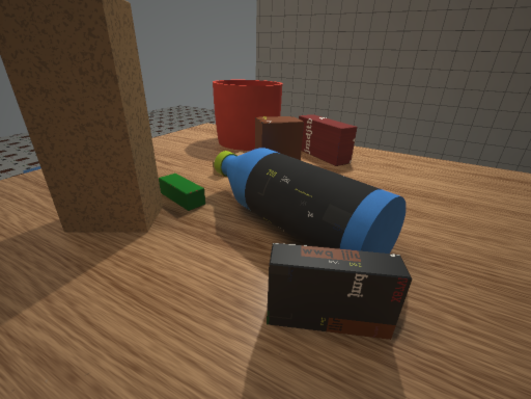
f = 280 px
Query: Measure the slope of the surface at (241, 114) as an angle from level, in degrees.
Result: 88
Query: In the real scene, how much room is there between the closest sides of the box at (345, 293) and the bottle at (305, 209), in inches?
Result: 0.6
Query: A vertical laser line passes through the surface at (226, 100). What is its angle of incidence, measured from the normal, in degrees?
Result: 89
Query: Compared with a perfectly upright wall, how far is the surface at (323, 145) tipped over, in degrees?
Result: 0
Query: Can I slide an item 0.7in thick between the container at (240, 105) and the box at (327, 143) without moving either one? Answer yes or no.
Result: yes
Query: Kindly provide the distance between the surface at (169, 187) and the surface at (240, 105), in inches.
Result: 8.5
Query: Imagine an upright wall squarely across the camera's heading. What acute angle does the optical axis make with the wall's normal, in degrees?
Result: 27
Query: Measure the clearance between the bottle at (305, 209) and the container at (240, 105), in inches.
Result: 5.8
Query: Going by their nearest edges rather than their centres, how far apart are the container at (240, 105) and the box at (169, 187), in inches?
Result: 7.0
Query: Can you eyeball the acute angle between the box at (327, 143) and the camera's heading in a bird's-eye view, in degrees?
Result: 31
